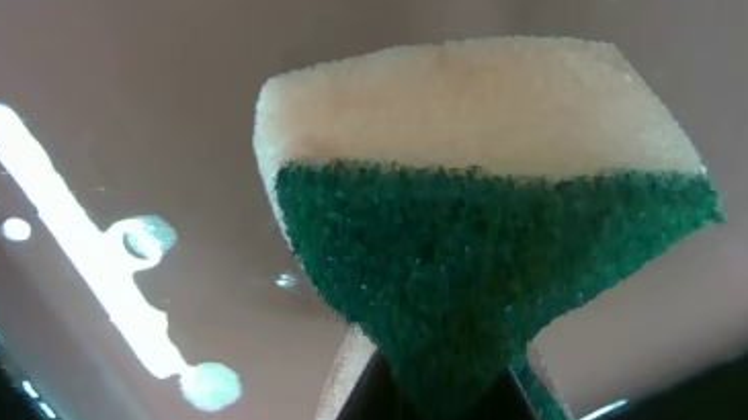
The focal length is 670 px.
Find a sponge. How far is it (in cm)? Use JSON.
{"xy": [484, 173], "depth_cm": 7.8}
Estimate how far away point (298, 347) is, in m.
0.168
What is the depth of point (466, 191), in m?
0.077
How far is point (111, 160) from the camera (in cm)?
15.2
